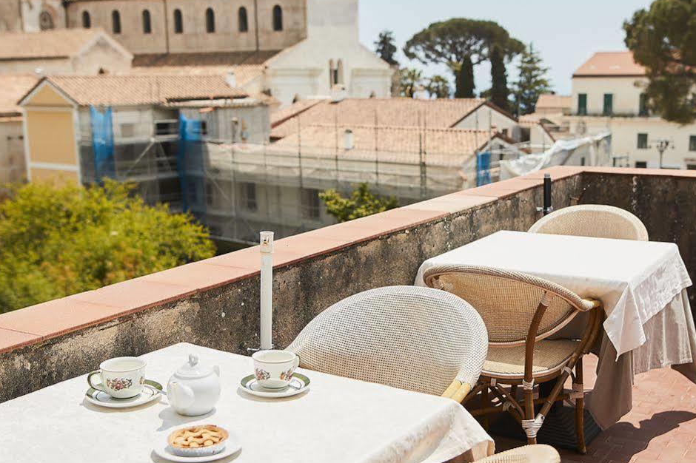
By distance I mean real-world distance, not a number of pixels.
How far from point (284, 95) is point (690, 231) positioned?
35982 millimetres

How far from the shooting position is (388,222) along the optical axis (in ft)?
13.1

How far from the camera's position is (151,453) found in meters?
1.77

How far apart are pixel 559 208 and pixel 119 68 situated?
40174mm

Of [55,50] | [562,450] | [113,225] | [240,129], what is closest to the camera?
[562,450]

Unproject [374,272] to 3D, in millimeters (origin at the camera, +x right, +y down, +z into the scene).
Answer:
(119, 182, 3732)

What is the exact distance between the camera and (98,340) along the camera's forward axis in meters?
2.45

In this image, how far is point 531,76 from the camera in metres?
70.0

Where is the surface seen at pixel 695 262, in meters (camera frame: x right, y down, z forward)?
(2.26, 0.20, 5.40)

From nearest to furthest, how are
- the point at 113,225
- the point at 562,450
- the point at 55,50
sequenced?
the point at 562,450 < the point at 113,225 < the point at 55,50

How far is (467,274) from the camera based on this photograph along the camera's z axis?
11.1 ft

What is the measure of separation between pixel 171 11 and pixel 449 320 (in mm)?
44636

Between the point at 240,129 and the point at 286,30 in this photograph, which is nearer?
the point at 240,129

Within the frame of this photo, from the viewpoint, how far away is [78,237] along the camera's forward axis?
25.6m

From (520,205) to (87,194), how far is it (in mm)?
26474

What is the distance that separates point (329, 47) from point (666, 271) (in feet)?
132

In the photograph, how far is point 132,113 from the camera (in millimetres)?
32705

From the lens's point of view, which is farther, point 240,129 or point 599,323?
point 240,129

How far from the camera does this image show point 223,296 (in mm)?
2905

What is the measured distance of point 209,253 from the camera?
2935 cm

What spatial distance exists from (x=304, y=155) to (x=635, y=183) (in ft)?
80.7

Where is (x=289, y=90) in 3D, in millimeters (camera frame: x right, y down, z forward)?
(-2680, -6622, 40662)

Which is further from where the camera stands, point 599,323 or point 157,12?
point 157,12
